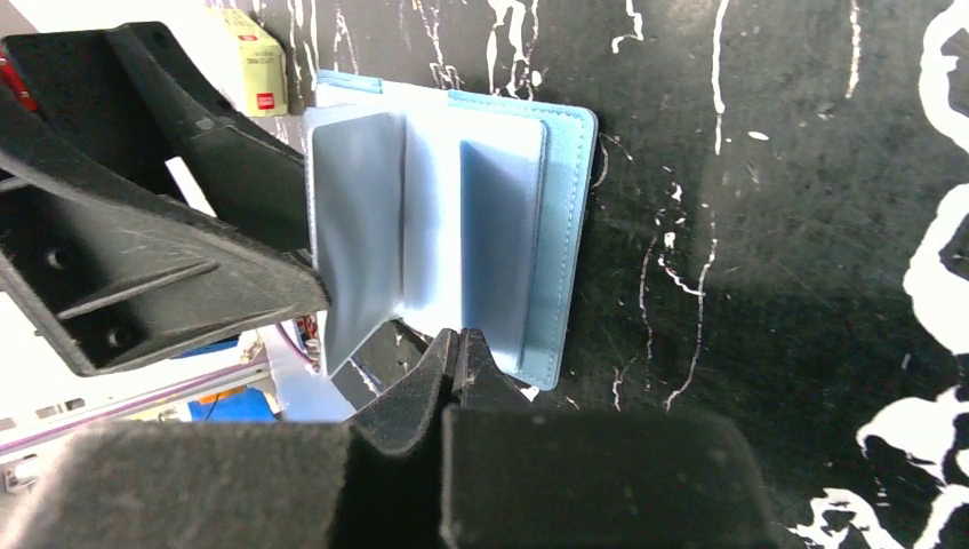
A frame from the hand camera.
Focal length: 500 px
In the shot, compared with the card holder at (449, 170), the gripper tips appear lower.
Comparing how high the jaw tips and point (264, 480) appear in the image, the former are higher.
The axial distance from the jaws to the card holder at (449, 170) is 6.2 centimetres.
